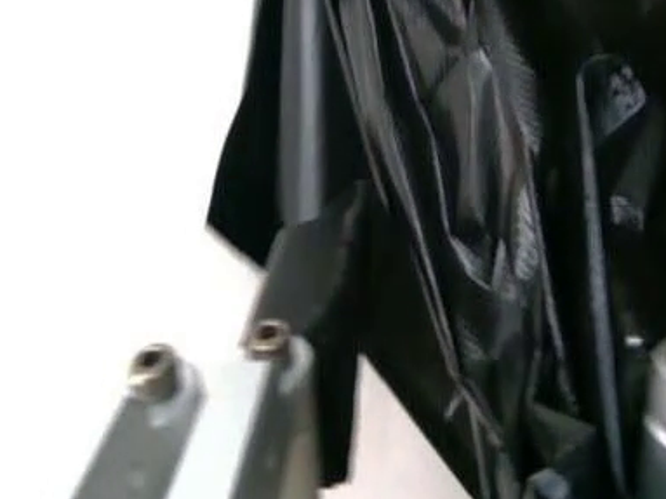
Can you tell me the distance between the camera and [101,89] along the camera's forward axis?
0.676 feet

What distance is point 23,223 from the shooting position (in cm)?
20.0

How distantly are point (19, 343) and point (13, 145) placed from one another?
4.9cm

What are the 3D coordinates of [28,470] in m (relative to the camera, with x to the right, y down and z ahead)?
(-0.099, 0.055, 0.202)

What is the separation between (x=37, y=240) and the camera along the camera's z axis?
0.20 metres

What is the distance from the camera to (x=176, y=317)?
0.703 feet

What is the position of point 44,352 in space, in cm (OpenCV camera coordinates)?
(-9.5, 2.5, 20.2)

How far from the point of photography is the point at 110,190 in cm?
20.7

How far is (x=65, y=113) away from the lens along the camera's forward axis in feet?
0.67

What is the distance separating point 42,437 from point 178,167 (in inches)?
3.18

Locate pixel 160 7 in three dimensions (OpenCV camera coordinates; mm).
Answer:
(-61, -66, 211)

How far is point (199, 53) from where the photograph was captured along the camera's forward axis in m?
0.21

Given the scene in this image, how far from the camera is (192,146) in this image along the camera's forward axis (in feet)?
0.70

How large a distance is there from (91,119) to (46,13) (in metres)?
0.03

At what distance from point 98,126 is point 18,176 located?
27mm

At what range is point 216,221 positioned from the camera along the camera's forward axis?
19.6cm

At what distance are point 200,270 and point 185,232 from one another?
12 millimetres
